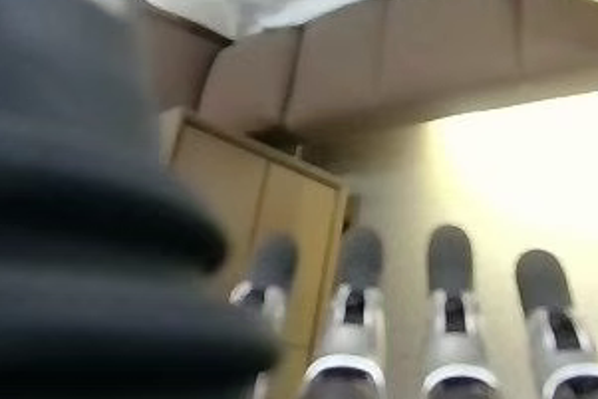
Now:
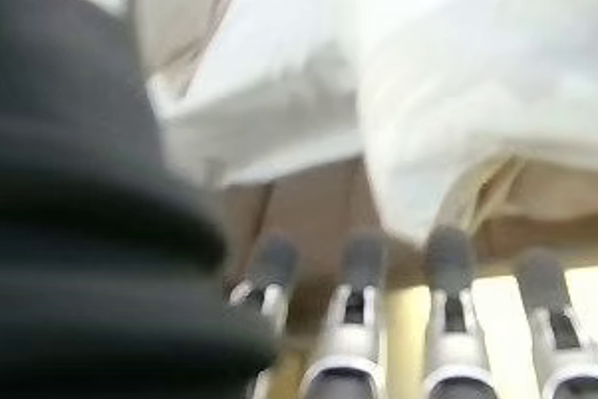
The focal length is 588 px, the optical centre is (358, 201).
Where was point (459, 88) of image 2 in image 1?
out of view
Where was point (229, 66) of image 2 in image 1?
out of view
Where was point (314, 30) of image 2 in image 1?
out of view
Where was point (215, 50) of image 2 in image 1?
out of view
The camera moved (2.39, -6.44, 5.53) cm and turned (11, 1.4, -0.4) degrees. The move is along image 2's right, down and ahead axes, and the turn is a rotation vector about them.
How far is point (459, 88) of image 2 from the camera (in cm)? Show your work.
In image 1: out of view, so can't triangulate
Depth by eye ≈ 39.3 cm
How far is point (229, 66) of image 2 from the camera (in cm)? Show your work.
In image 1: out of view, so can't triangulate
Depth by eye ≈ 74.0 cm
